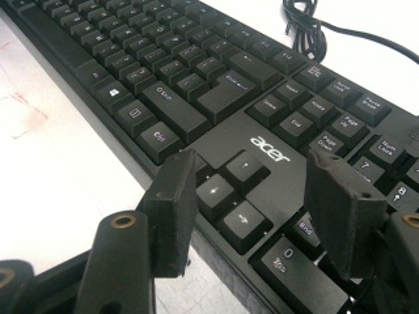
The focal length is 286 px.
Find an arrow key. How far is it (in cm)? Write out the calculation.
Location: (215, 191)
Edges: (201, 210), (230, 185)
Apparent size = sqrt((230 - 201)^2 + (210 - 185)^2) = 38 px
Physical size ≈ 1.7 cm
Depth = focal length * physical size / apparent size = 286 * 1.7 / 38 = 12.8 cm
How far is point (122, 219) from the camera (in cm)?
6.9
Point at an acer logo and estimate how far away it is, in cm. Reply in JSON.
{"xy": [270, 149], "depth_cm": 14.5}
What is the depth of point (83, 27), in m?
0.217
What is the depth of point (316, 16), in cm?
26.0
